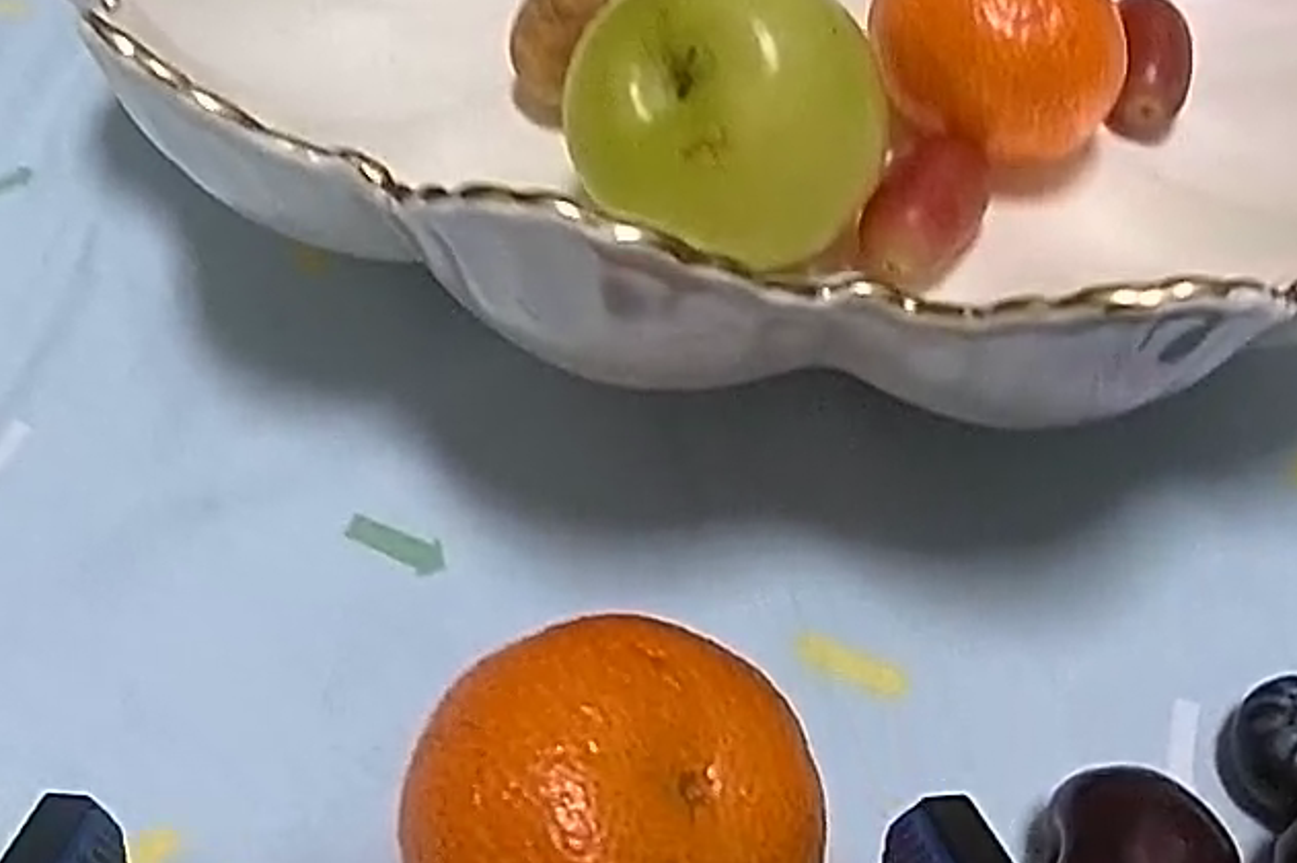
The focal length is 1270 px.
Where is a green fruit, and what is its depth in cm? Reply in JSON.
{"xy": [718, 93], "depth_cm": 16.4}
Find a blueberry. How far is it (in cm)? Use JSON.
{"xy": [1289, 742], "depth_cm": 14.0}
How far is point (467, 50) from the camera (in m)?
0.235
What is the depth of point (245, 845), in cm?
15.5
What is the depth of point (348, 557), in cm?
18.0
